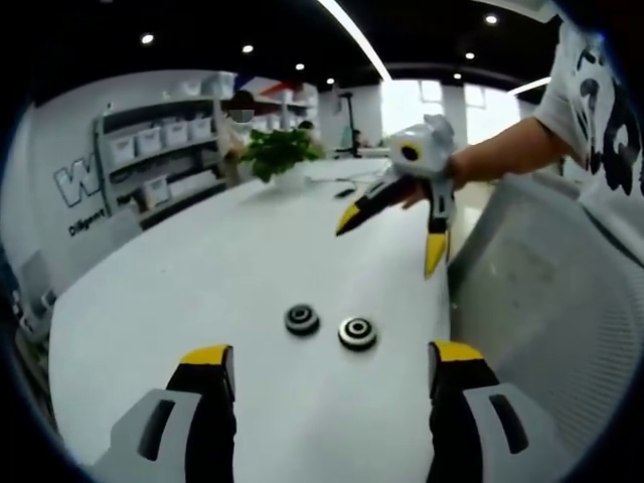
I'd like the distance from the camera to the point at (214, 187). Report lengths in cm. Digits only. 247.0
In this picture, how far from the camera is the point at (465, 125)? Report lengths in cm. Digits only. 362.7
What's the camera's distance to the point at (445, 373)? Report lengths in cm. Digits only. 6.9
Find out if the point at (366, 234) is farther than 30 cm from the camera Yes.
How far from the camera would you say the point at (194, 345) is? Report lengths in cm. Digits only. 22.9
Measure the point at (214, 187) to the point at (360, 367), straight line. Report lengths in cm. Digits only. 288.0
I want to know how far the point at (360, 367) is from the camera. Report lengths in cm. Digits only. 19.8
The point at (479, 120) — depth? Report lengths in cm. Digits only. 339.6
